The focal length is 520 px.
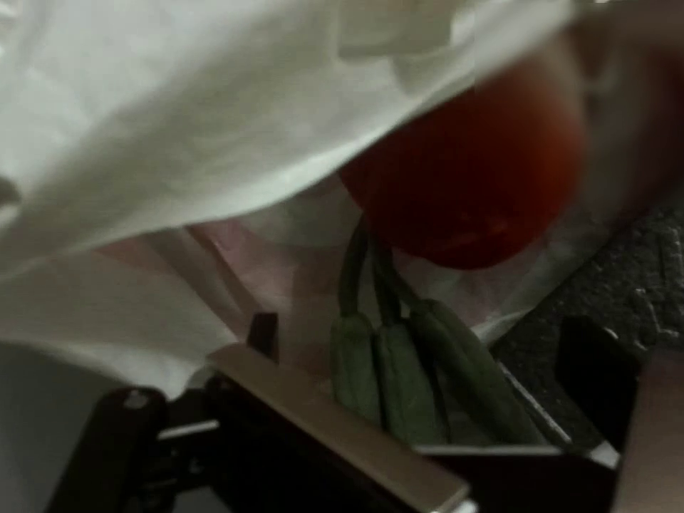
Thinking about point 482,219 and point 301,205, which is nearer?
point 482,219

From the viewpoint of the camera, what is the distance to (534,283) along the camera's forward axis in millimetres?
228

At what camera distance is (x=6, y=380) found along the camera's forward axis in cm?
26.3

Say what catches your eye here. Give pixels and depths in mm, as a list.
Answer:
- beetroot plushy [484, 179]: 143 mm
- duster [683, 264]: 184 mm

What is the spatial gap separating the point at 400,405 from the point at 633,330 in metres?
0.087

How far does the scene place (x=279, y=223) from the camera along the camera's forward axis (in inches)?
8.61

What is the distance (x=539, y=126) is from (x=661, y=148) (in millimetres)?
94

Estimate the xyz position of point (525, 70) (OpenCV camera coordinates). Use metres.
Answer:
(0.047, -0.048, 0.137)

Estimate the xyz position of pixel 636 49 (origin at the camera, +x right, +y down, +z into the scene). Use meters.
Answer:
(0.103, -0.072, 0.187)

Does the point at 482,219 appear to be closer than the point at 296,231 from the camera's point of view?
Yes

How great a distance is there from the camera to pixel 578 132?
147mm

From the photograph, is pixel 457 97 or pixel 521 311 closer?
pixel 457 97

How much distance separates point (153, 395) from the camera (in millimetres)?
103

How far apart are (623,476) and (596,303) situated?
0.124 meters

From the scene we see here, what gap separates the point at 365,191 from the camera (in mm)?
161

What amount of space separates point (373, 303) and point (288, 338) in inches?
2.10

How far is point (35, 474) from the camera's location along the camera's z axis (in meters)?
0.288

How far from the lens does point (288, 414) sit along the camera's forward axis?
0.094 m
